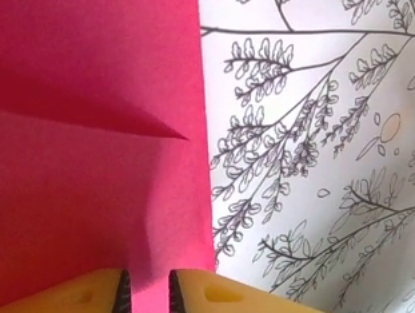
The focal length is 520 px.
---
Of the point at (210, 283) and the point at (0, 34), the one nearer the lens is the point at (0, 34).
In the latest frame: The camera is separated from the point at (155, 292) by 10.6 centimetres.
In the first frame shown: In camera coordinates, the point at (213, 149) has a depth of 10.3 centimetres.
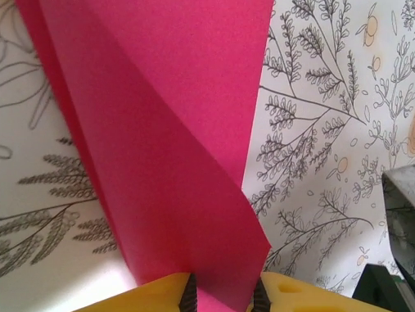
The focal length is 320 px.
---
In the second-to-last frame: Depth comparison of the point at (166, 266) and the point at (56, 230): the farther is the point at (166, 266).
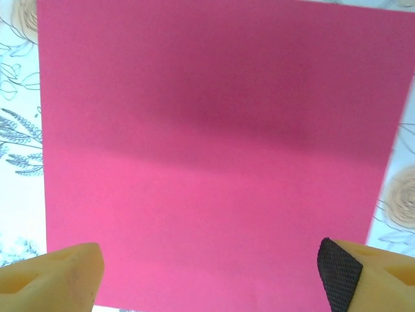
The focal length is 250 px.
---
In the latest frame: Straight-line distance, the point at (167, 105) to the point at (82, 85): 4.5 centimetres.
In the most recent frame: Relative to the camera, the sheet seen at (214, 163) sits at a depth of 13.9 centimetres.
